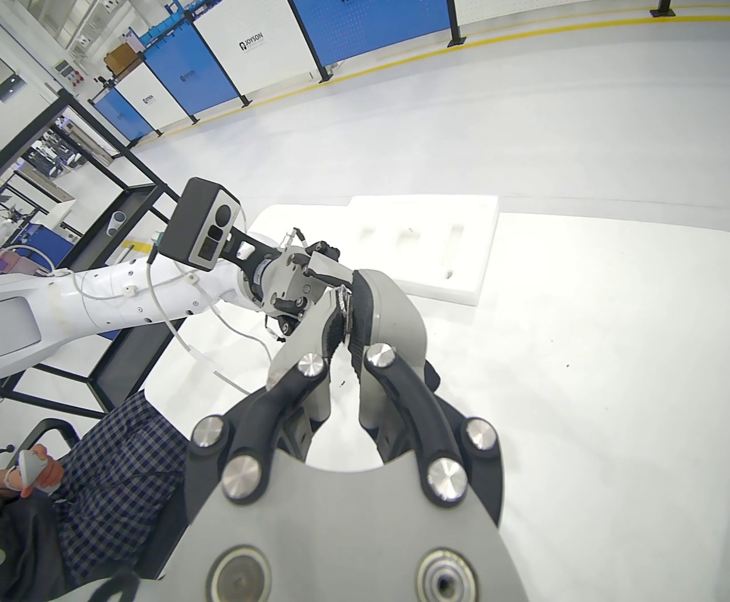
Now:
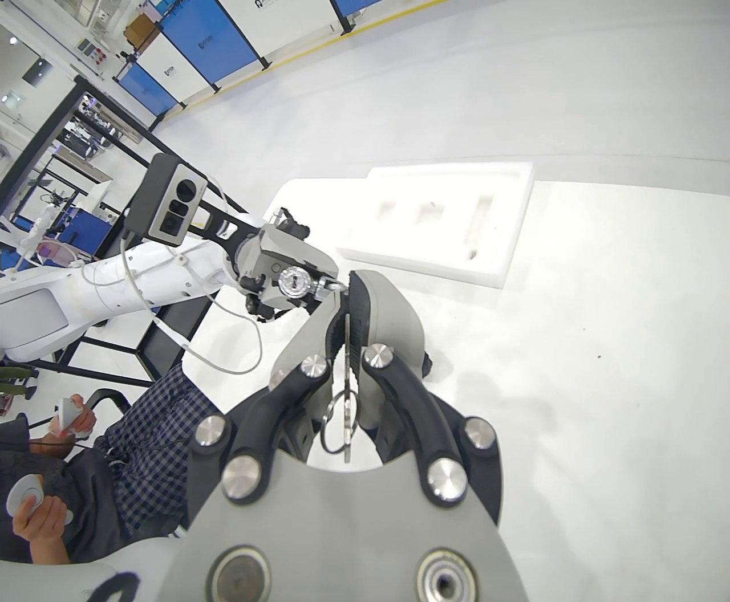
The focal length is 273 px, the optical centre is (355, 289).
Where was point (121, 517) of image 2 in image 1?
[66, 563]
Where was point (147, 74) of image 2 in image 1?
[124, 100]
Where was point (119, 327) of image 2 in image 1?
[70, 353]
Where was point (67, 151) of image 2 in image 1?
[30, 169]
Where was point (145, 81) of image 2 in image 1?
[121, 106]
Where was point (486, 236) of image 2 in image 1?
[460, 259]
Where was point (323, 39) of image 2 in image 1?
[302, 85]
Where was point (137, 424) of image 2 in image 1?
[87, 459]
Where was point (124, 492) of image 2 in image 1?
[70, 535]
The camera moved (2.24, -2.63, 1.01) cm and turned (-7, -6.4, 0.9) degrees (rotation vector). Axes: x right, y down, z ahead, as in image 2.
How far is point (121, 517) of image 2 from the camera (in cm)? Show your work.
Same point in image 1: (66, 563)
Lens distortion: too large to triangulate
Depth ≈ 58.1 cm
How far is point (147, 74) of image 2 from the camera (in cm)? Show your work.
Same point in image 1: (124, 100)
Lens distortion: too large to triangulate
Depth ≈ 396.7 cm
